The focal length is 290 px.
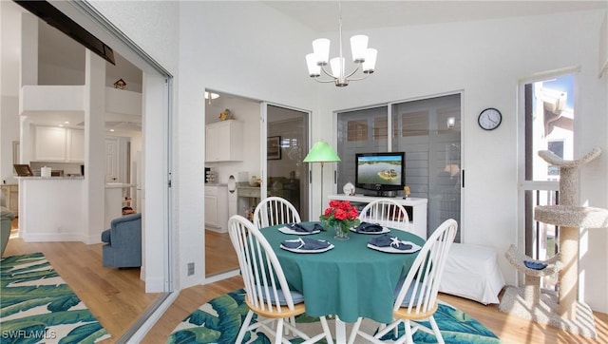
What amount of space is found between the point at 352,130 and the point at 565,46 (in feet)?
8.07

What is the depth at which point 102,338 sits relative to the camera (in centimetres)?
208

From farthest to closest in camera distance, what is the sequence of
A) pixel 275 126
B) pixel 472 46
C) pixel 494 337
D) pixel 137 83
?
pixel 137 83 → pixel 275 126 → pixel 472 46 → pixel 494 337

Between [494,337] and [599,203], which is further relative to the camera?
[599,203]

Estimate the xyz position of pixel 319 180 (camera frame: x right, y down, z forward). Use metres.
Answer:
(0.25, 0.13, 4.54)

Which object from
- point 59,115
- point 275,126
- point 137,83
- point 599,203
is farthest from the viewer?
point 137,83

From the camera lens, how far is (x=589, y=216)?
2.22 metres

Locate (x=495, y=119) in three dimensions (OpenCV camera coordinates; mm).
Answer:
(2042, -562, 3061)

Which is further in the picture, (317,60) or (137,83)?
(137,83)

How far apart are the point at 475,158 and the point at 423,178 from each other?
64cm

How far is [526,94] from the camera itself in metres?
3.04

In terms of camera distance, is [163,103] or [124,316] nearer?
[124,316]

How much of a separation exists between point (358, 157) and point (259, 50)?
1.95 metres

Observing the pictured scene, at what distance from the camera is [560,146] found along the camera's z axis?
2836 millimetres

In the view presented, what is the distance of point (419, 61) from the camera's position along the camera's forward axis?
3588mm

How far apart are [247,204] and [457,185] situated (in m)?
3.67

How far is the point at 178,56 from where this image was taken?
9.66 feet

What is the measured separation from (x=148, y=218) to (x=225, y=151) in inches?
115

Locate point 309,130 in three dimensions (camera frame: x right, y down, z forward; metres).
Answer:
(0.08, -0.65, 4.50)

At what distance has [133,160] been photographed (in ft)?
24.2

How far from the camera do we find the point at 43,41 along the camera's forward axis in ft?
16.2

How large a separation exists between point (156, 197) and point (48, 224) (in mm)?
3184

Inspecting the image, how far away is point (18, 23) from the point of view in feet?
10.6
